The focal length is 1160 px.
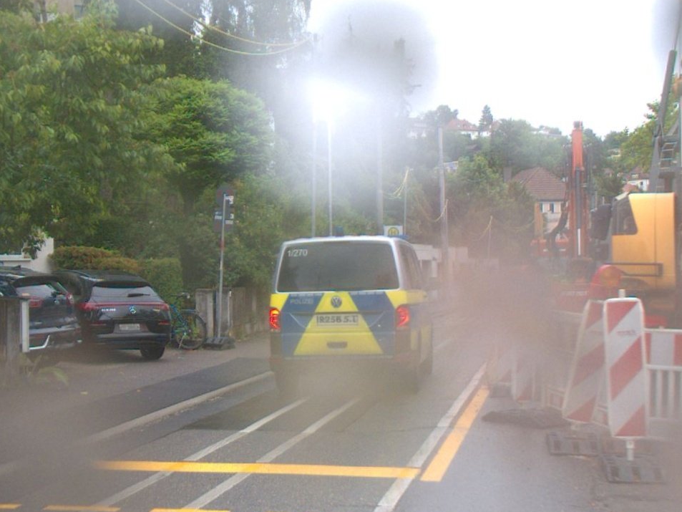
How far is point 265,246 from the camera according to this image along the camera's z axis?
1058 inches

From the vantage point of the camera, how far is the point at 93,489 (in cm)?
836

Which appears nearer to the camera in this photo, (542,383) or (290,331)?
(542,383)

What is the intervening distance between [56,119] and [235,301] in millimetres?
11729

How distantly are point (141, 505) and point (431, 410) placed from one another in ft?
19.0

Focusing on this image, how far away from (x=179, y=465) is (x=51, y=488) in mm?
1323

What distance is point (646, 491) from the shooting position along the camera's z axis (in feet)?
28.3

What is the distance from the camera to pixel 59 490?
329 inches

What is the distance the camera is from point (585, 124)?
68.6 feet

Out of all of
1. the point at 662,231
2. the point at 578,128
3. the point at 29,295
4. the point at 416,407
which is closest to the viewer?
the point at 416,407

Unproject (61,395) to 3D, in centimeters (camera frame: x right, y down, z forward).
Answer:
(-341, 163, 1395)

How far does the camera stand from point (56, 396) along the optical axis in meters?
13.9

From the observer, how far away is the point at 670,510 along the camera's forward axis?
25.5ft

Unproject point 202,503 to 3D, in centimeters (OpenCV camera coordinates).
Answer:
(-93, 158, 770)

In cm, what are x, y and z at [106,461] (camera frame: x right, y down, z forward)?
(-198, 165, 960)

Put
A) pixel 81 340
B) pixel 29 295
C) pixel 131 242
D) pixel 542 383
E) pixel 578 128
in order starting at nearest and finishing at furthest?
pixel 542 383
pixel 29 295
pixel 81 340
pixel 578 128
pixel 131 242

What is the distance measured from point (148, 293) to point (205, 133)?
7.52m

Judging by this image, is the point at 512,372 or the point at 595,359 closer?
the point at 595,359

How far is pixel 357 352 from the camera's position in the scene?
13801 millimetres

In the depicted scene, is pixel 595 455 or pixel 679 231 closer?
pixel 595 455

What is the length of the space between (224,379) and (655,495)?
351 inches

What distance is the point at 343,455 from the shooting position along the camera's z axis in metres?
9.81

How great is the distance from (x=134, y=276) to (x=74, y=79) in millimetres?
6586
